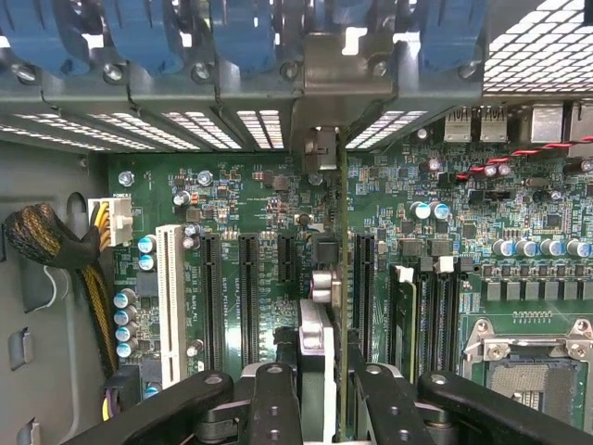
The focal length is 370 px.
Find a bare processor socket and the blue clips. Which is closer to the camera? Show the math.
Bare processor socket: pixel (528, 371), depth: about 20.2 cm
Blue clips: pixel (138, 32), depth: about 7.0 cm
Comparison: 7.0 < 20.2
Closer: blue clips
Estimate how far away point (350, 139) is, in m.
0.15
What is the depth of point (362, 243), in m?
0.19
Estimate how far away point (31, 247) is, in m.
0.13
